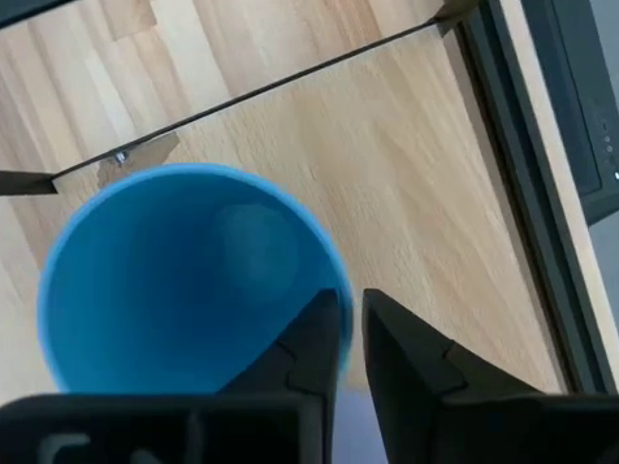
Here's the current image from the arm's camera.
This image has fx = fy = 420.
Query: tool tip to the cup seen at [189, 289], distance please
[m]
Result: About 0.079 meters
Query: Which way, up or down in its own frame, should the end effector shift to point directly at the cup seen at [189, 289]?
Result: Down
